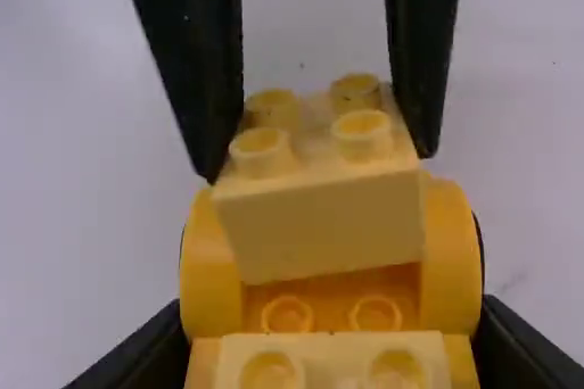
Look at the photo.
Operator: How far off are the gripper fingertips from the pale-yellow studded block at (321, 226) in cm? A rough figure will do. Return JSON.
Robot: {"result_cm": 3}
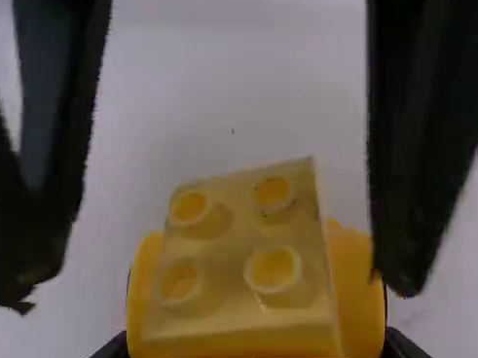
Operator: How far off are the gripper fingertips from the assembly at (241, 266) in cm? A rough figure will do. Return JSON.
Robot: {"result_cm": 3}
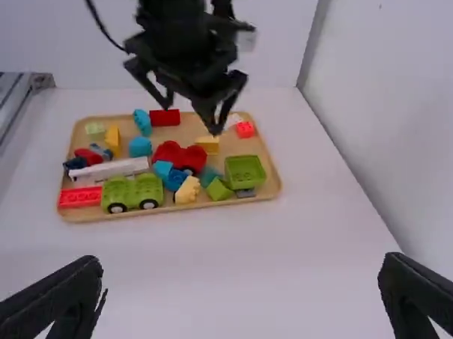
Operator: How far off are the gripper fingertips from the yellow block at (186, 191) in cm? A rough figure will do. Return JSON.
Robot: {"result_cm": 40}
